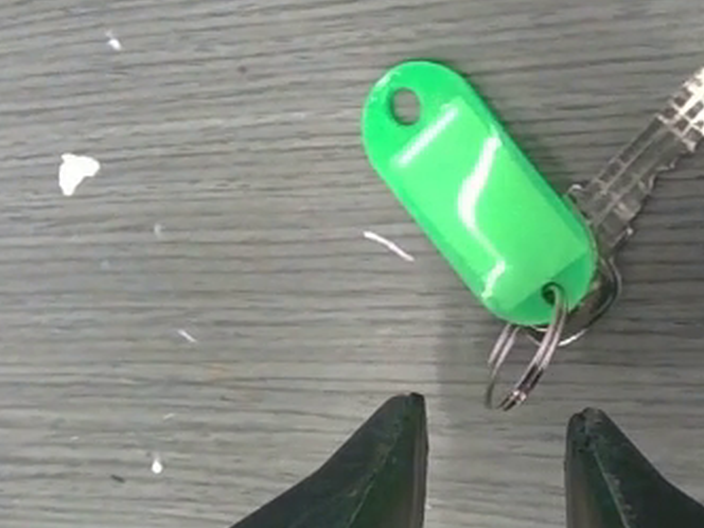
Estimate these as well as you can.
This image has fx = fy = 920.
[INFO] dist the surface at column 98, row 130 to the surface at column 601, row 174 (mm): 95
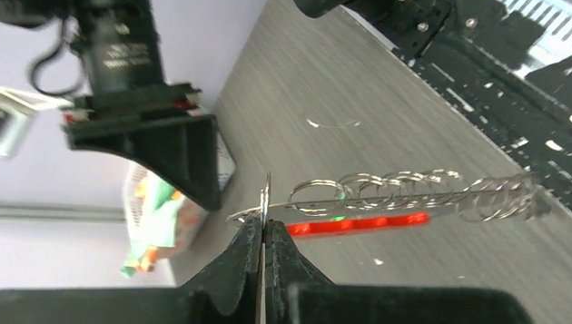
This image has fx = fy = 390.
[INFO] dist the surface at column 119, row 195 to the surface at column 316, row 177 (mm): 614
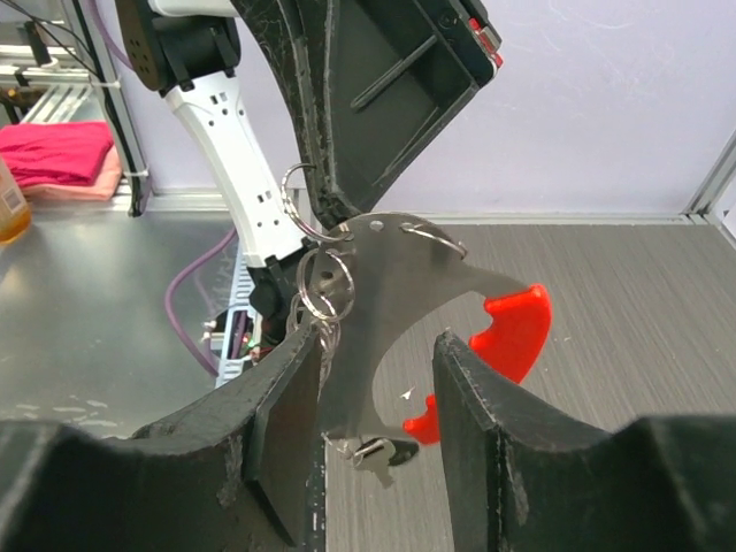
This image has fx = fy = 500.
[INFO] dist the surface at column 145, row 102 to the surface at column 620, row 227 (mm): 794
